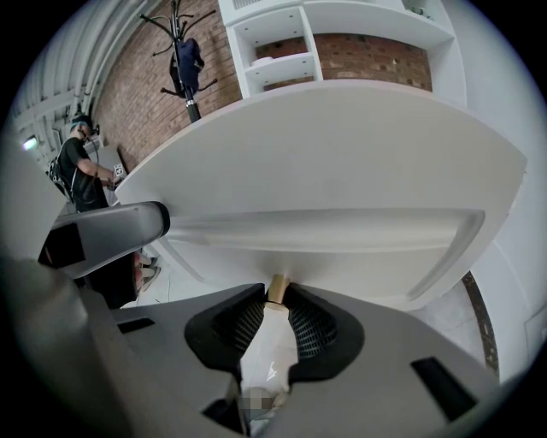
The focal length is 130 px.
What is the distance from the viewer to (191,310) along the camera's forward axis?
56mm

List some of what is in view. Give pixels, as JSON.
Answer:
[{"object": "coat rack", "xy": [188, 61]}, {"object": "person", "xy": [77, 170]}]

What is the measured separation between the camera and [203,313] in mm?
57
